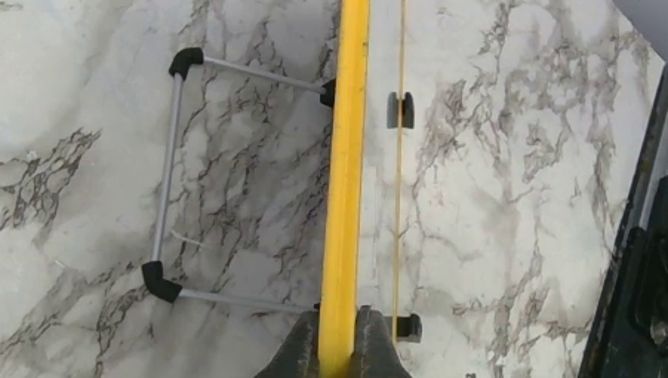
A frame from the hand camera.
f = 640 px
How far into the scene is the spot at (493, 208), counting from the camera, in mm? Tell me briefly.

Relative to the camera, the spot at (493, 208) sits at a depth of 508 mm.

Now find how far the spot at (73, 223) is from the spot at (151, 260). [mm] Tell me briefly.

As the crow flies, the spot at (151, 260) to the spot at (73, 223) is 43 mm.

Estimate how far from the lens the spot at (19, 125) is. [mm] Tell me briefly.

The spot at (19, 125) lies at roughly 345 mm from the camera.

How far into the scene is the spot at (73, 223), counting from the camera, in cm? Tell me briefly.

Measured from the camera, the spot at (73, 223) is 33.9 cm away.

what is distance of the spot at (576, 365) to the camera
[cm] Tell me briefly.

The spot at (576, 365) lies at roughly 49.0 cm from the camera.

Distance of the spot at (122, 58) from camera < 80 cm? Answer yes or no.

Yes

